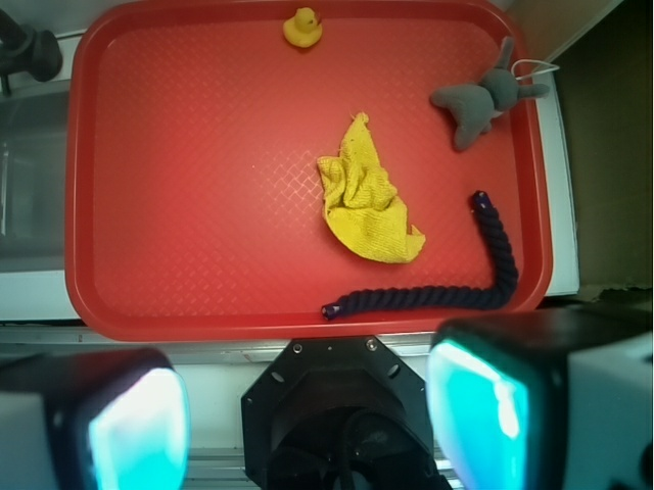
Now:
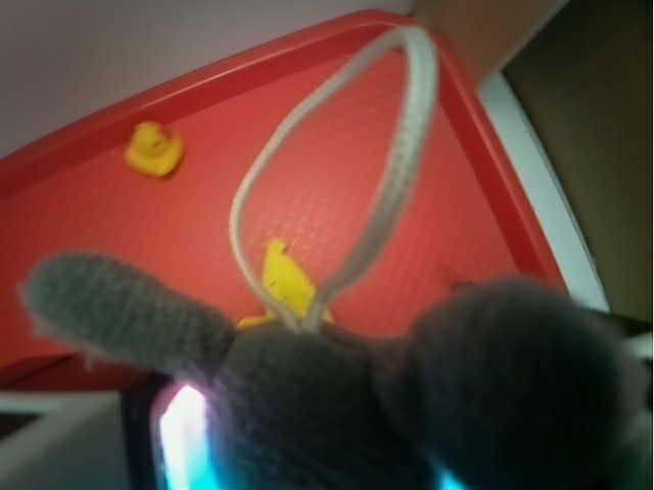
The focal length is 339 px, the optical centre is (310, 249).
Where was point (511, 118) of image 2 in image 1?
[549, 107]
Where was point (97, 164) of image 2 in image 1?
[257, 25]
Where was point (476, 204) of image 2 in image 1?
[505, 151]
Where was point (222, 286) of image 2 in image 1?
[313, 135]
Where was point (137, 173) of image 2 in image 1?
[283, 41]
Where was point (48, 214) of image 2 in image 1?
[210, 44]
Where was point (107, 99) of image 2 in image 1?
out of view
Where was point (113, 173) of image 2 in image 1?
[267, 35]
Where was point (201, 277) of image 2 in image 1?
[302, 123]
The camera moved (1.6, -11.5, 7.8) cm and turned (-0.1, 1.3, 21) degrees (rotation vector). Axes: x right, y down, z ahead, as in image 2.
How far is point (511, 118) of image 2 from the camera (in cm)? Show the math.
Match in image 1: (549, 107)
Lens distortion: too large to triangulate
Estimated depth ≈ 22.7 cm
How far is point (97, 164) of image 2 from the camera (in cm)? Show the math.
Match in image 1: (257, 25)
Lens distortion: too large to triangulate
Estimated depth ≈ 21.2 cm
